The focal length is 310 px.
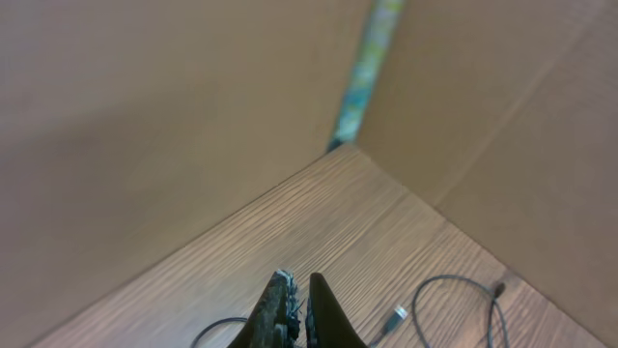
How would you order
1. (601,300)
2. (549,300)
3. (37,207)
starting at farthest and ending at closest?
1. (549,300)
2. (601,300)
3. (37,207)

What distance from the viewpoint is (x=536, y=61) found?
371 mm

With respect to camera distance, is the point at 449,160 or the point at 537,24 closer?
the point at 537,24

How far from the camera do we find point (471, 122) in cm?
46.5

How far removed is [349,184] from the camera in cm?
59.7

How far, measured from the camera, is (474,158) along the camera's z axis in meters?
0.491

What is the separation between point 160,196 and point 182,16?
211 millimetres

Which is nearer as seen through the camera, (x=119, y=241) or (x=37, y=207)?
(x=37, y=207)

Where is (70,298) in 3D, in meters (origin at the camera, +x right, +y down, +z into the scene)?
(-0.284, 0.151, 0.374)

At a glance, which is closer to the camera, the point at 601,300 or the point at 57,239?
the point at 57,239

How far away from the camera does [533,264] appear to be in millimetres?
506

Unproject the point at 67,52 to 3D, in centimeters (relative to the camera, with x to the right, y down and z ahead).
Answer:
(-17.0, -8.5, 22.1)

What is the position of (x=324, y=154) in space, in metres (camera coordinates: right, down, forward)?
(0.038, -0.037, 0.644)

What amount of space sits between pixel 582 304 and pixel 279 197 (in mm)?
506

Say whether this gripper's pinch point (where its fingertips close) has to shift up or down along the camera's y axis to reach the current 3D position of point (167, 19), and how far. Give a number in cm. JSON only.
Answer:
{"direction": "up", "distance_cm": 16.0}

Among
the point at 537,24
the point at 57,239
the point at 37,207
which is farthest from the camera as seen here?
the point at 537,24

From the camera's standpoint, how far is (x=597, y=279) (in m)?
0.447

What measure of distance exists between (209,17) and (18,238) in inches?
10.37

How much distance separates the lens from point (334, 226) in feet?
1.762

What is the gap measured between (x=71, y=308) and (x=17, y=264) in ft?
0.400

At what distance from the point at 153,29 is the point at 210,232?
33.3 cm

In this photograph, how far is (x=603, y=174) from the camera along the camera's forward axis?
37.8 cm

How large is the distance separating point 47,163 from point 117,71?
98 millimetres

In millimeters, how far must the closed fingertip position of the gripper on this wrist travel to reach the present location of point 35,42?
241

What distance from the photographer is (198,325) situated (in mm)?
421

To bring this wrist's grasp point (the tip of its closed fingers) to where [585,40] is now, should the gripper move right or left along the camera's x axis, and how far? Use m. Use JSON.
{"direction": "right", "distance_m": 0.298}

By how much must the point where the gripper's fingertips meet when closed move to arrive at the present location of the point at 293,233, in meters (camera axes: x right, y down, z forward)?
(-0.022, 0.066, 0.426)
